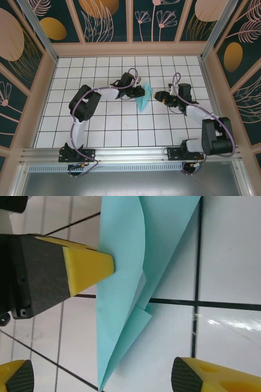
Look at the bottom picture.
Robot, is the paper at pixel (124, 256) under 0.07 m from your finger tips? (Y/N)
N
